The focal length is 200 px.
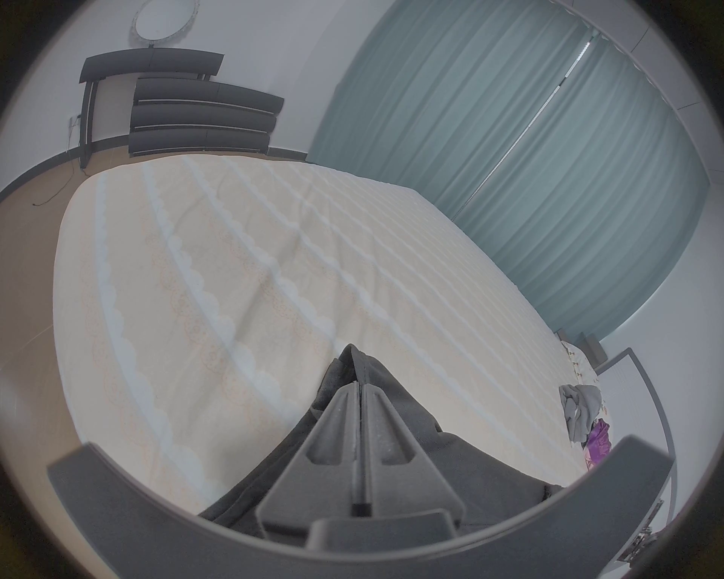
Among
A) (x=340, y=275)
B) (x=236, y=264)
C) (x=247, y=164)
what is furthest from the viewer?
(x=247, y=164)

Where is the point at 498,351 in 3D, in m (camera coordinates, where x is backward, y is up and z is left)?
(-0.344, -0.130, -0.285)

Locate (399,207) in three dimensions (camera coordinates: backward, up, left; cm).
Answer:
(-65.1, 29.1, -13.4)

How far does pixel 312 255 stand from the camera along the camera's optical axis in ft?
0.812

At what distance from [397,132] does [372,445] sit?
72.50 inches

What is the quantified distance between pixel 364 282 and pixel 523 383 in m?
0.416

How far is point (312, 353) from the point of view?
0.164m

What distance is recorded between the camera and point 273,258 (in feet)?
0.684

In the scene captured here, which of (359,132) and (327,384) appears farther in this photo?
(359,132)

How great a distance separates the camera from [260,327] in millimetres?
152

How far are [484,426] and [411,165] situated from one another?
1.664 meters

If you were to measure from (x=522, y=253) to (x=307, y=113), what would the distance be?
221.7 cm

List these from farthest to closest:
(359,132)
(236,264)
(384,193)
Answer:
1. (359,132)
2. (384,193)
3. (236,264)

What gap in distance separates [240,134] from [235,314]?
6.255 feet

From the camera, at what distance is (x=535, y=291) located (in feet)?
3.910

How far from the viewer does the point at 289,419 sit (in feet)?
0.390

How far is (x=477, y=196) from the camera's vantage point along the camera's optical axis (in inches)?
47.48

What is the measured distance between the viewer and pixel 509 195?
1.080 meters

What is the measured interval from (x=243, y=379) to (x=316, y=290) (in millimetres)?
118

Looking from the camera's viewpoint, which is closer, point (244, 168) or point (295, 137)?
point (244, 168)

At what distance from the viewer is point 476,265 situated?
699mm

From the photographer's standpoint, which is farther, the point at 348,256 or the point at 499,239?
the point at 499,239

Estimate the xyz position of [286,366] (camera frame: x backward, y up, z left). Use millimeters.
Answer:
(-143, -62, 60)
